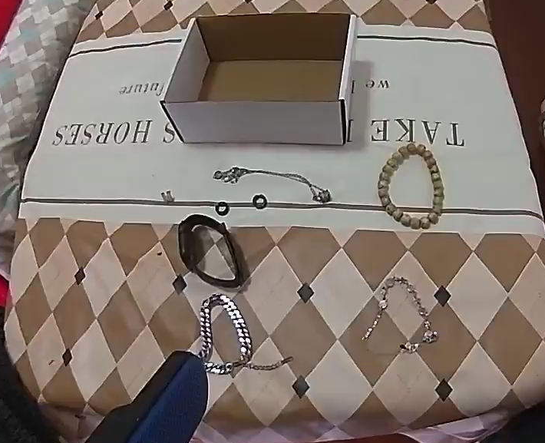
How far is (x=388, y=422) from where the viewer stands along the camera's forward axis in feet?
1.214

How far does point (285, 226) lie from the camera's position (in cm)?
44.3

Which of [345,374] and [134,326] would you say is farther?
[134,326]

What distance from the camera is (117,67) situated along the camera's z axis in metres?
0.576

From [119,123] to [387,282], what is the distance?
13.99 inches

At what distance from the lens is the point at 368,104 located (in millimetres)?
482

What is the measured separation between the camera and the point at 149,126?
52.3 cm

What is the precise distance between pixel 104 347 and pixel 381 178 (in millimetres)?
315

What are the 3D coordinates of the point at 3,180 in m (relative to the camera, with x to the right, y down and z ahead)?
(-0.376, -0.053, 0.571)

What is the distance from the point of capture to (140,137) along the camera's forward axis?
0.520 m

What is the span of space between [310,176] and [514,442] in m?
0.316

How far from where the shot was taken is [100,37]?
2.012ft

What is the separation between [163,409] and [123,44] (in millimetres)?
602

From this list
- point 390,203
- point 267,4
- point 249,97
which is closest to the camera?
point 390,203

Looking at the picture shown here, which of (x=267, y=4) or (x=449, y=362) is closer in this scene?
(x=449, y=362)

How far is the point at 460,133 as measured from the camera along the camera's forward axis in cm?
45.0

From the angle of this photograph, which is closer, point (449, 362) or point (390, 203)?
point (449, 362)

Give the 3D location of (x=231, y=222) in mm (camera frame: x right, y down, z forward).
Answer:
(-40, 1, 455)

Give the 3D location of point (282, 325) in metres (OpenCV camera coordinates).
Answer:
(0.007, 0.089, 0.407)

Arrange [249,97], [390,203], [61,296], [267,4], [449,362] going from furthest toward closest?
[267,4] → [249,97] → [61,296] → [390,203] → [449,362]

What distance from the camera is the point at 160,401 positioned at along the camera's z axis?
0.093 m

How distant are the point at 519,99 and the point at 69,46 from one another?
0.952 m

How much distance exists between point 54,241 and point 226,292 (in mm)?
215
